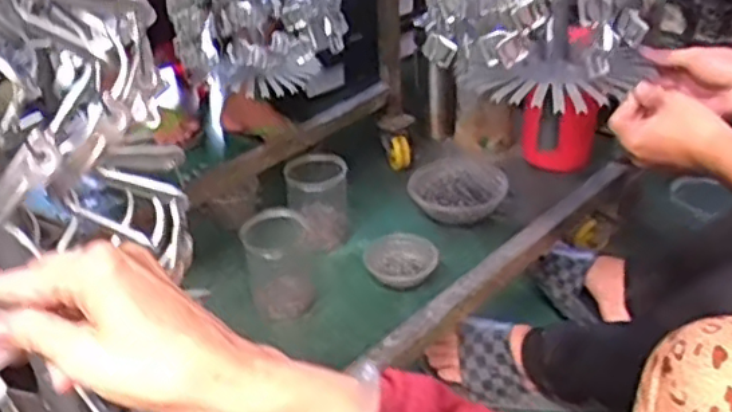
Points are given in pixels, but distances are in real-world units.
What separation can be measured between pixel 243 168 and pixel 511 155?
524mm

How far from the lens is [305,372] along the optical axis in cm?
33.2

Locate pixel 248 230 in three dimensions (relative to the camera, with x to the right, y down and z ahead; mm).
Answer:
(-172, 35, 1125)

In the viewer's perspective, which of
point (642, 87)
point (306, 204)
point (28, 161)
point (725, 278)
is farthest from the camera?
point (306, 204)

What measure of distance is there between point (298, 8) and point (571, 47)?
408 millimetres

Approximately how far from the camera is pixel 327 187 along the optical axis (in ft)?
4.21

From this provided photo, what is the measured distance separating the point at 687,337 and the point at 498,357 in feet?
1.51

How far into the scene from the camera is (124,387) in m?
0.32

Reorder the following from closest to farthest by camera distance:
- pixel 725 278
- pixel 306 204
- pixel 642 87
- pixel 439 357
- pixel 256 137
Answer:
pixel 725 278 → pixel 642 87 → pixel 439 357 → pixel 306 204 → pixel 256 137

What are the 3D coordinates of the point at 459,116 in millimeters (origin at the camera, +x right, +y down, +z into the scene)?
(182, -176, 1524)

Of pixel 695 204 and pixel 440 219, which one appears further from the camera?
pixel 440 219

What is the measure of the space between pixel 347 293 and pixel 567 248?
33.7cm

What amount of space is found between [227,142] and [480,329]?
839 mm

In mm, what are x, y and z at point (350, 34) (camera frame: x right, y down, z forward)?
(-36, -394, 1776)

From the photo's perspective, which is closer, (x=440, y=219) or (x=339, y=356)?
(x=339, y=356)

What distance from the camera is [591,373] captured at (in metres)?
0.78

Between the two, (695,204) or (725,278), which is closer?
(725,278)

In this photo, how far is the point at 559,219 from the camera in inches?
48.54

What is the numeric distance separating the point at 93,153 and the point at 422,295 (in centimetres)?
85.7

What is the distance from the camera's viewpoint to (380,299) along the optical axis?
1.20 metres

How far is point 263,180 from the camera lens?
1423 mm

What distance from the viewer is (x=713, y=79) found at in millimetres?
839

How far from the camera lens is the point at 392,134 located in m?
1.47
